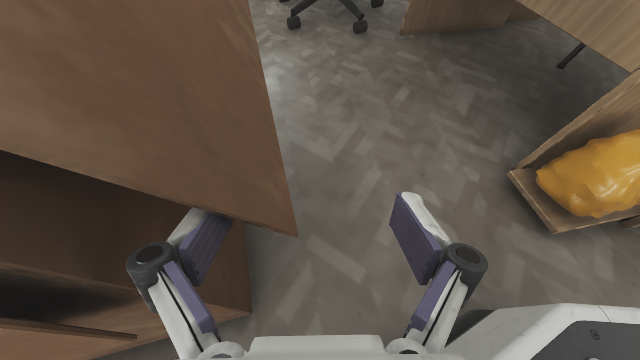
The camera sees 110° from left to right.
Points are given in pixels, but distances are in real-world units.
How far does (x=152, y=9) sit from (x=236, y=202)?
0.124m

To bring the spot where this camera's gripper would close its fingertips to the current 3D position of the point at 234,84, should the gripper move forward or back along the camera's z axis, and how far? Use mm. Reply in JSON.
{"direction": "forward", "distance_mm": 49}

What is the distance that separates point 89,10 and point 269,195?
0.117 metres

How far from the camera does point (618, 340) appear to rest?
0.732 feet

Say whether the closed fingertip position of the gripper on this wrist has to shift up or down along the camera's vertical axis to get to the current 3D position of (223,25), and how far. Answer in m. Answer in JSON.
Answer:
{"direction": "up", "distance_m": 0.168}

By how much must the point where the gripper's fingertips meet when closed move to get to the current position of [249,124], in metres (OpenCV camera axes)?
(-0.050, -0.059, 0.040)

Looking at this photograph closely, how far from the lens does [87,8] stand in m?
0.093

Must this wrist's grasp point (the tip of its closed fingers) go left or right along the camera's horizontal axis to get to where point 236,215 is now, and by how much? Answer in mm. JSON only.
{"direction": "left", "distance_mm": 38}

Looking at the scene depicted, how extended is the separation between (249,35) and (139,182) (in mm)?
280

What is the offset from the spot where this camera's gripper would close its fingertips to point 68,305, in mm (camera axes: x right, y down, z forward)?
(-154, 63, 8)

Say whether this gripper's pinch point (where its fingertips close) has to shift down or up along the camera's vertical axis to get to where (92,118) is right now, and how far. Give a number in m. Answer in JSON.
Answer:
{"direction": "up", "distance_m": 0.036}

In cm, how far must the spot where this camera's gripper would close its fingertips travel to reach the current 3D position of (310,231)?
41.7

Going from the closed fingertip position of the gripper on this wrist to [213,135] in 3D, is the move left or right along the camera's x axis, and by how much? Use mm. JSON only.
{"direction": "left", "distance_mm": 56}

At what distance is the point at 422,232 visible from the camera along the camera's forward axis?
10.3 cm

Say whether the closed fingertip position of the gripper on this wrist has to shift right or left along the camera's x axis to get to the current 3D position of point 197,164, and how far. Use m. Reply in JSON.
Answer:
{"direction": "left", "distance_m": 0.054}

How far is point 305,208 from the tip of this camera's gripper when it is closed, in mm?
439

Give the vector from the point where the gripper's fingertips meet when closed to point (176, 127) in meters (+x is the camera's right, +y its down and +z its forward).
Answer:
(-0.063, -0.041, -0.028)

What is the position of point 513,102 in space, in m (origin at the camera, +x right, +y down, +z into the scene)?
(0.694, -0.278, 0.814)

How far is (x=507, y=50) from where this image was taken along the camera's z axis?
3.304 feet

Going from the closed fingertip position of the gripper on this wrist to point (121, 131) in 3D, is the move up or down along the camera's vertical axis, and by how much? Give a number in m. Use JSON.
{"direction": "up", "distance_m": 0.034}
